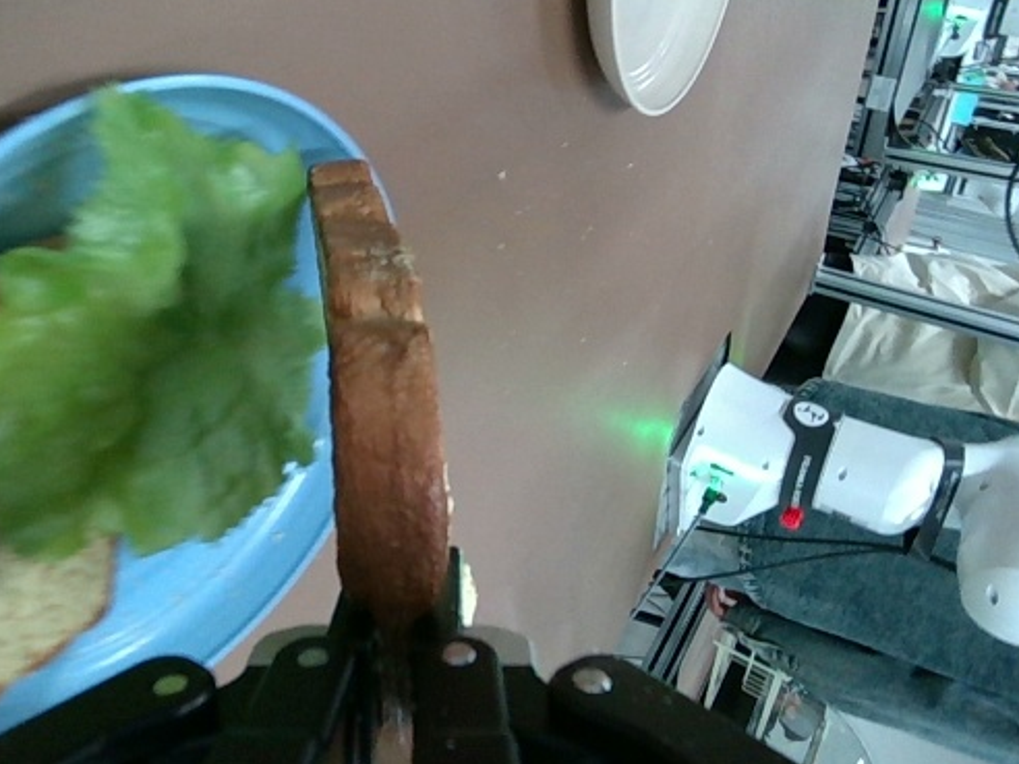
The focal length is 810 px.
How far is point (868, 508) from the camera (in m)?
0.838
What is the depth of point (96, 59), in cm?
20.9
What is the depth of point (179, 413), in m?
0.189
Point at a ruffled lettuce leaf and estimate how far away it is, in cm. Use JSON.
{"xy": [146, 350], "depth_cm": 18.0}
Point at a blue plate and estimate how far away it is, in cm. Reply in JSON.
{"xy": [191, 599], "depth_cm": 28.0}
